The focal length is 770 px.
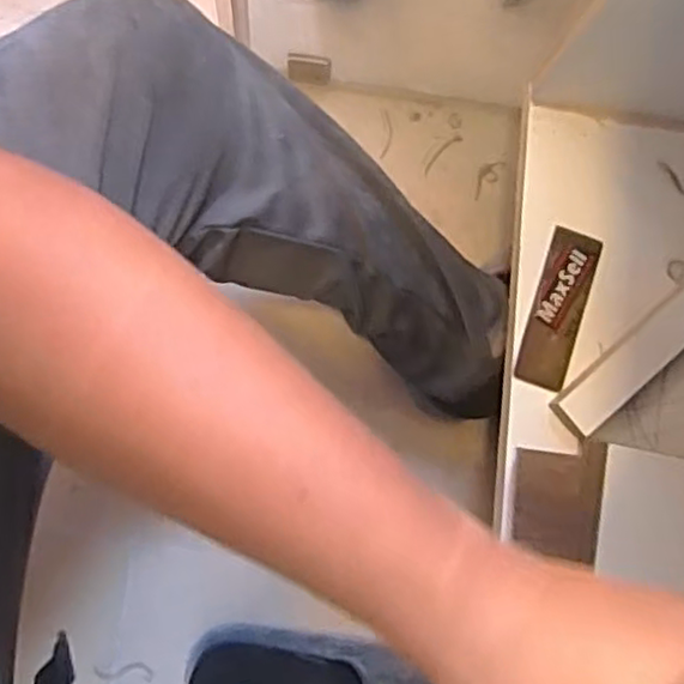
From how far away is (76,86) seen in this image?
1.343 feet

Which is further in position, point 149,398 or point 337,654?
point 337,654

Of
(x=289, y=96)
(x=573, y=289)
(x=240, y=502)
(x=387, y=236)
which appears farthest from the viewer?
(x=573, y=289)

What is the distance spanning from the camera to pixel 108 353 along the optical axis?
0.837 ft

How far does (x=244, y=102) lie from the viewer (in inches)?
18.65

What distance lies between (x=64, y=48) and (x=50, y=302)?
22.0 centimetres

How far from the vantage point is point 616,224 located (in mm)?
654

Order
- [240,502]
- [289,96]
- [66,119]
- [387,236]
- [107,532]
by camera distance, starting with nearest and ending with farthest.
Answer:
1. [240,502]
2. [66,119]
3. [289,96]
4. [387,236]
5. [107,532]

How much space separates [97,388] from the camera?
0.834ft

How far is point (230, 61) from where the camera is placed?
0.472 meters

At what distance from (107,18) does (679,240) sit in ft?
1.599

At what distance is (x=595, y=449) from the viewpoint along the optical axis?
0.596m

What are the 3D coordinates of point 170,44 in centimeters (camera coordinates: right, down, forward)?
(-10.0, -17.3, 42.8)

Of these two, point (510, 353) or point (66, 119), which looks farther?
point (510, 353)

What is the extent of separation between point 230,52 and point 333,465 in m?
0.328

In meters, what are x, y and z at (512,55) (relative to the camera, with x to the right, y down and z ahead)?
(0.180, -0.304, 0.791)

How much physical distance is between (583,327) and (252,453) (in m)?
0.455

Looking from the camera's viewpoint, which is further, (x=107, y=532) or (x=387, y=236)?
(x=107, y=532)

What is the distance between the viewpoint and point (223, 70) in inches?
18.16

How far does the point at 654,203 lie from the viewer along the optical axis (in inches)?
25.75

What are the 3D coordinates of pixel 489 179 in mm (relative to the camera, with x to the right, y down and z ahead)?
(153, -170, 790)

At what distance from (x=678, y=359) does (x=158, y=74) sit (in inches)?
18.77

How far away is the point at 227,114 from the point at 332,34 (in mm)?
431
